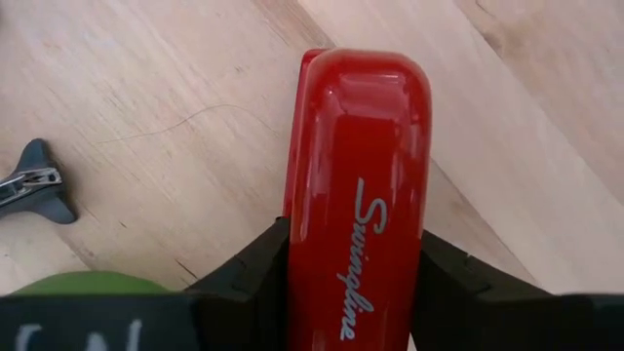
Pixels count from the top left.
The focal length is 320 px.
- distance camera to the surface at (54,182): 12 centimeters
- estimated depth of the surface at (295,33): 13 centimeters
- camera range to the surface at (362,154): 6 centimeters
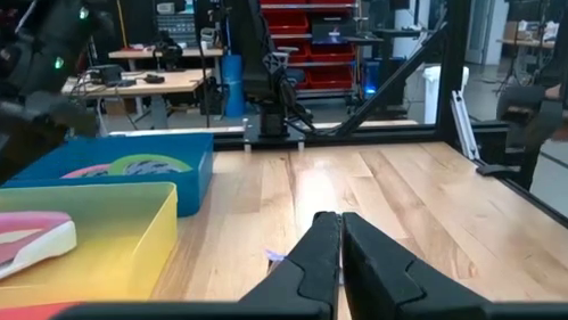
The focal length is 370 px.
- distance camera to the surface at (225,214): 50 centimeters
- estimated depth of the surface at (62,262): 41 centimeters
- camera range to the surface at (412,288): 6 centimeters
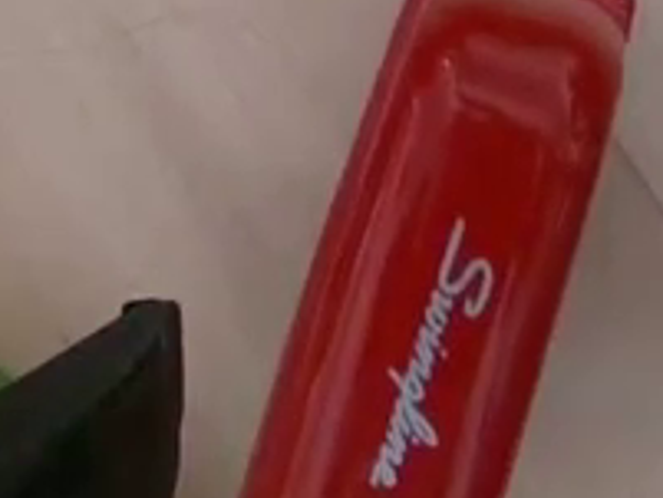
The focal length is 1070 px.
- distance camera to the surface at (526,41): 14 centimeters
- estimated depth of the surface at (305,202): 20 centimeters
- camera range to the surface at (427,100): 14 centimeters
